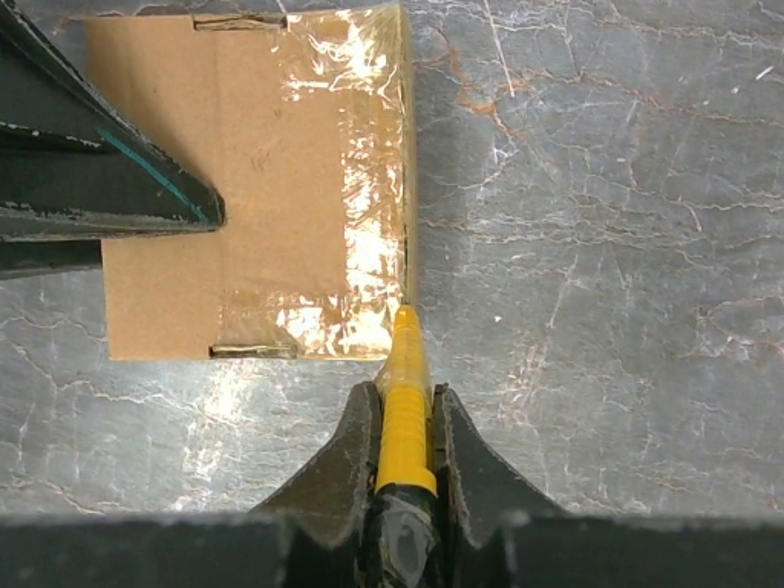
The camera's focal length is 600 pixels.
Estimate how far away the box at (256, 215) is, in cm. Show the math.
Actual size ≈ 11.0 cm
Edges: (248, 16), (262, 355)
Apparent size = √((262 - 248)² + (355 - 16)²) = 339 px
Depth = focal length · actual size / apparent size = 600 · 11.0 / 339 = 19.5 cm
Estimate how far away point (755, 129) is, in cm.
24.5
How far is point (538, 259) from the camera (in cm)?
25.4
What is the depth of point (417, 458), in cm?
10.0
